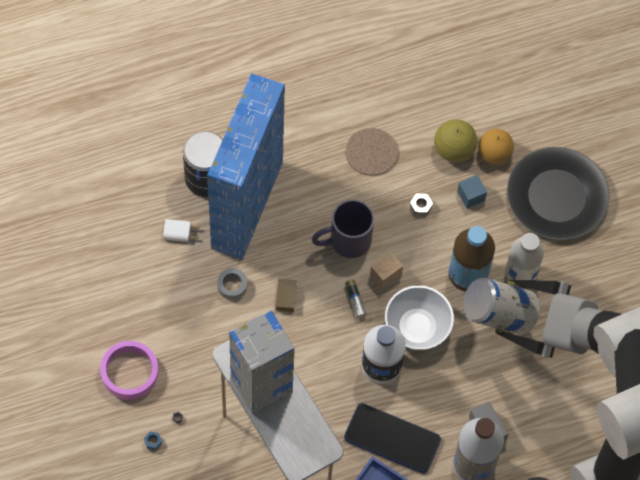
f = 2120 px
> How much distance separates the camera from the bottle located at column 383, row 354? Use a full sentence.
The estimated depth of the bottle located at column 383, row 354 from the camera is 3.39 m.
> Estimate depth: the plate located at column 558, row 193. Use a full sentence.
The depth of the plate located at column 558, row 193 is 3.63 m.
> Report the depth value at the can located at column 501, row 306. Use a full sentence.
From the lens, the can located at column 501, row 306 is about 3.40 m away.
